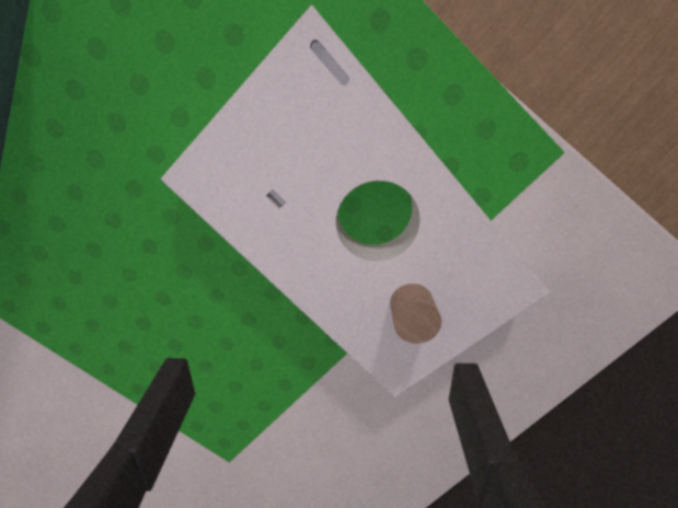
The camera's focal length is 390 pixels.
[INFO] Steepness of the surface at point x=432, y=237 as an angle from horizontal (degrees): 0
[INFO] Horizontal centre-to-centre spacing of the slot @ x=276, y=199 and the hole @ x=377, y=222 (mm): 47
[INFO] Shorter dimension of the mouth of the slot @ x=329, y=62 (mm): 4
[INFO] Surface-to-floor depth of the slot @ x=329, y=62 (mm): 6
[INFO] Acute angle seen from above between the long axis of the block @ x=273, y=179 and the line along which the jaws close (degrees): 47
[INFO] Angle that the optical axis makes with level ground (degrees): 69
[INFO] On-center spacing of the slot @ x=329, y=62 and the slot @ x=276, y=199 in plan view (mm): 60
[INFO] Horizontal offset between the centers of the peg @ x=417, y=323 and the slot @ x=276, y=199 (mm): 82
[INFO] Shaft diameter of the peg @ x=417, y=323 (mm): 21
